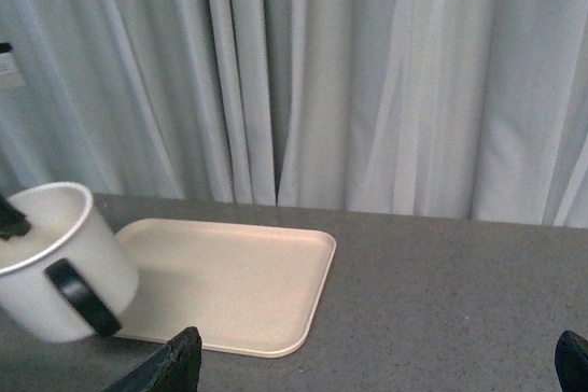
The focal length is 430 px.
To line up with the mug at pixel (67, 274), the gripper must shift left.
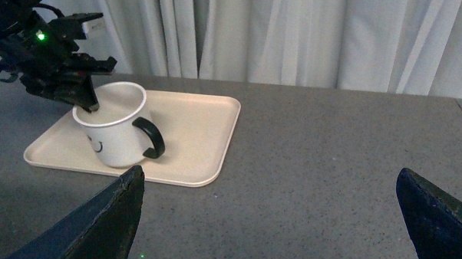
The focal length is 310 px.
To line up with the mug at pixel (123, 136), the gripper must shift left.
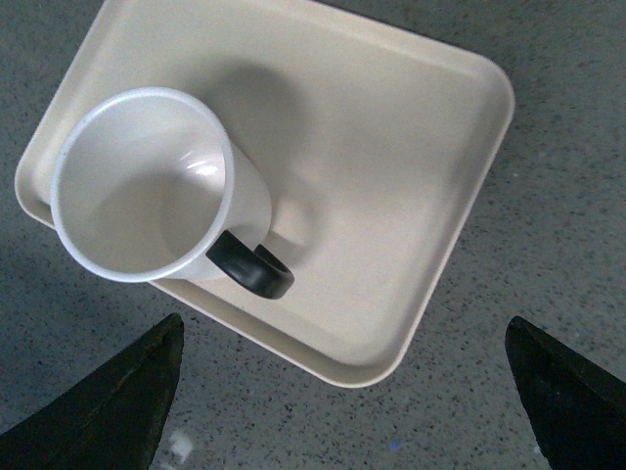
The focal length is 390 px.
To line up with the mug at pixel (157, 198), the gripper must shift left.
